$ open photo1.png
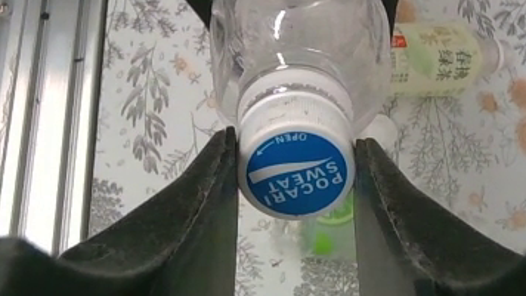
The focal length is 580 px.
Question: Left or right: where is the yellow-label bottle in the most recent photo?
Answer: Right.

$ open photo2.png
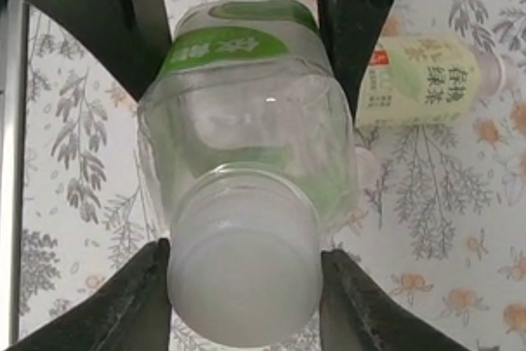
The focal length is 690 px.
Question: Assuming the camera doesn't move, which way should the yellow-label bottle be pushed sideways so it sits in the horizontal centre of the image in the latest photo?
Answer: Left.

